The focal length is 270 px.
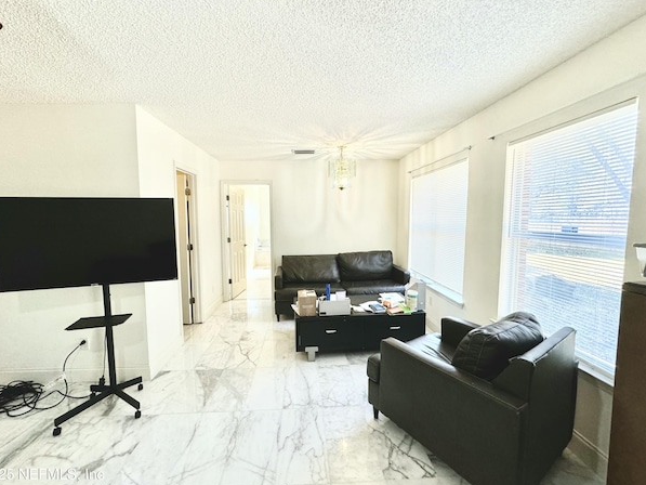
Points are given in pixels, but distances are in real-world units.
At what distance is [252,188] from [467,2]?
7.65 meters

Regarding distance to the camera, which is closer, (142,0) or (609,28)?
(142,0)

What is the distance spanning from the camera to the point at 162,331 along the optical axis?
106 inches

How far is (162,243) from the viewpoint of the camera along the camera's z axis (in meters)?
2.11

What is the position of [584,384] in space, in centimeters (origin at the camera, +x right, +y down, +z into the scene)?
(155, 84, 168)

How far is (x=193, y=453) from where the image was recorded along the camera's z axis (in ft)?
5.60

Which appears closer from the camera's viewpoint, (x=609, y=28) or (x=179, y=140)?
(x=609, y=28)

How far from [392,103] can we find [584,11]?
1230 millimetres

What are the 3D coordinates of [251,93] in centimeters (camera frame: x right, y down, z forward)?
(-57, -118, 213)

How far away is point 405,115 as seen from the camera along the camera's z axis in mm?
2659

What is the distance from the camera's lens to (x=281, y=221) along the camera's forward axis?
4.77m

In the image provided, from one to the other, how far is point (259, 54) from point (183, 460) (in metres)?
2.49

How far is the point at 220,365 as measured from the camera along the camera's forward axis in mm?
2716

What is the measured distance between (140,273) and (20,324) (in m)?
1.35

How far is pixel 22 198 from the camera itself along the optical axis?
1776mm

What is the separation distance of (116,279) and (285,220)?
9.79 feet

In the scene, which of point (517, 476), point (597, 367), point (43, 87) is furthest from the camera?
point (43, 87)

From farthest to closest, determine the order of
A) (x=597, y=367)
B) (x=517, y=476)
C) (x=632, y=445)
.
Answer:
(x=597, y=367), (x=517, y=476), (x=632, y=445)

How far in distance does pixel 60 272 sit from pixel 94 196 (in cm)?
74

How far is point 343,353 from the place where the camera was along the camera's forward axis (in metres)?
2.98

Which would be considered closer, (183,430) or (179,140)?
(183,430)

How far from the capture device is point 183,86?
1.97 meters

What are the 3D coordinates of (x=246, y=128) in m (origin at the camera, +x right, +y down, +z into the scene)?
(-0.84, -1.25, 2.95)
